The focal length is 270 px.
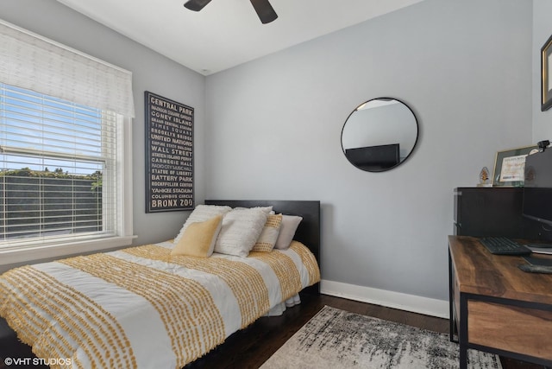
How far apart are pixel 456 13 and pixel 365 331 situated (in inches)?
103

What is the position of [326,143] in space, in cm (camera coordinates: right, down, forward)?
(52, -43, 284)

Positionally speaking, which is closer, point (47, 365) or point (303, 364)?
point (47, 365)

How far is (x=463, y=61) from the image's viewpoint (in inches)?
87.3

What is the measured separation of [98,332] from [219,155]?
2709 millimetres

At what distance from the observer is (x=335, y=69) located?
281 cm

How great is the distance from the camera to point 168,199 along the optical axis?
3.25m

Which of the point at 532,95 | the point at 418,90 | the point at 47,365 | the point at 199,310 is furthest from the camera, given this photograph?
the point at 418,90

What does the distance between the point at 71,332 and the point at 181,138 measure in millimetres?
2610

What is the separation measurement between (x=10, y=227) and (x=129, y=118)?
1.36m

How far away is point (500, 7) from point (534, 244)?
182 centimetres

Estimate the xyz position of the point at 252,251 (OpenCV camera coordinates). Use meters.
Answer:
(-0.22, 0.61, 2.51)

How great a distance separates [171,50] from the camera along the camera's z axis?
3123 millimetres

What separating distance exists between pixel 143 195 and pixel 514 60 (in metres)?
3.53

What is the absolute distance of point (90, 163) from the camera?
263cm

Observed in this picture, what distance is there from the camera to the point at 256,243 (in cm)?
252

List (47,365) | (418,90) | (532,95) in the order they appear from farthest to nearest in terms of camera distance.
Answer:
(418,90) → (532,95) → (47,365)

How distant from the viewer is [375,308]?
2.47 meters

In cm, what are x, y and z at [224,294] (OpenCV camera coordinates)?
(-32, 67, 169)

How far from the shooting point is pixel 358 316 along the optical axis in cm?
227

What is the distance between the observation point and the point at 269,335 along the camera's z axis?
199cm

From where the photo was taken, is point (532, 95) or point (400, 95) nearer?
point (532, 95)

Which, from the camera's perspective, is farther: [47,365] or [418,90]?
[418,90]
